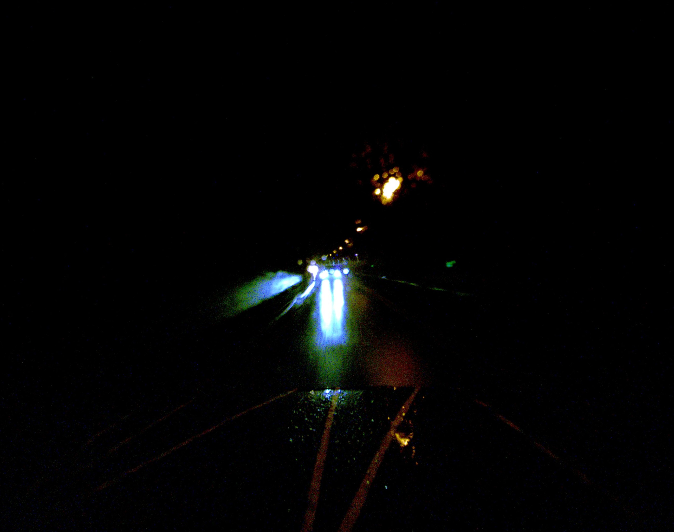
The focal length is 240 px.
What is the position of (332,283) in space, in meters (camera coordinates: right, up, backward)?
(-0.68, -1.82, -28.64)

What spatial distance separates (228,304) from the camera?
22.2ft

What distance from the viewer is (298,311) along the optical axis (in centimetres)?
901

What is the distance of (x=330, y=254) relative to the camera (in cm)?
6997

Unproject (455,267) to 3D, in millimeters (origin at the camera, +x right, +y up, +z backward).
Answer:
(7117, 74, -14422)

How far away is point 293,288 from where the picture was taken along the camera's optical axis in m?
16.5

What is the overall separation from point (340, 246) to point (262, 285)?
3298 centimetres

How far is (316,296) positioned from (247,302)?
5409 mm

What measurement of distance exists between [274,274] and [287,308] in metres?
3.98

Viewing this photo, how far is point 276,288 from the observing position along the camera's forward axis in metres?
12.3

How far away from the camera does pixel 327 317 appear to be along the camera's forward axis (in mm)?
7800

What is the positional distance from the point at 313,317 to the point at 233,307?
8.14 ft

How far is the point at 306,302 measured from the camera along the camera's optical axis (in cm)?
1136

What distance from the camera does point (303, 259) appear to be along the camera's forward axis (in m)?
27.4

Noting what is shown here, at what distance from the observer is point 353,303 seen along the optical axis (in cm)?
1031

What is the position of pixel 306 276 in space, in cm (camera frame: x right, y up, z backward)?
(-382, -97, -2808)

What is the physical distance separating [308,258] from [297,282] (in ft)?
55.7
